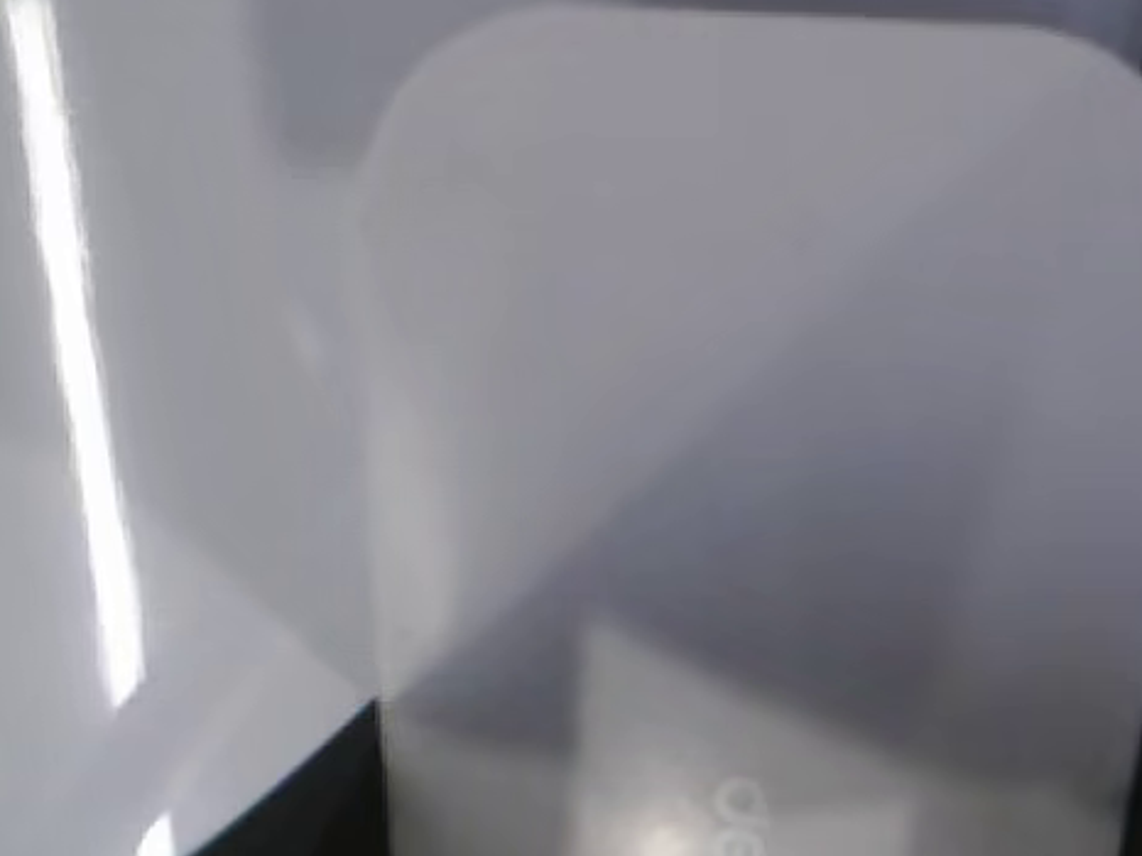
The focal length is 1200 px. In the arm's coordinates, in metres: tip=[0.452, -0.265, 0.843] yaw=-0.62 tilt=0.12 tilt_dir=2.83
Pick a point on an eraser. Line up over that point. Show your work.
Eraser: pixel (773, 575)
Going straight down, the gripper lands at: (741, 754)
Offset right in the picture ≈ 0.004 m
Offset up in the picture ≈ 0.032 m
Picture right, in the arm's axes = (cos(yaw), sin(yaw)) = (cos(-0.62), sin(-0.62)) = (0.814, -0.581)
Picture up, in the arm's axes = (-sin(yaw), cos(yaw)) = (0.581, 0.814)
Move = offset right * picture right + offset up * picture up = 0.004 * (0.814, -0.581) + 0.032 * (0.581, 0.814) = (0.022, 0.024) m
Goal = tip + move = (0.452, -0.265) + (0.022, 0.024) = (0.474, -0.241) m
Distance to move = sqrt(0.022^2 + 0.024^2) = 0.033 m
Lined up before the move (within 0.02 m)? 0.033 >= 0.02, so no
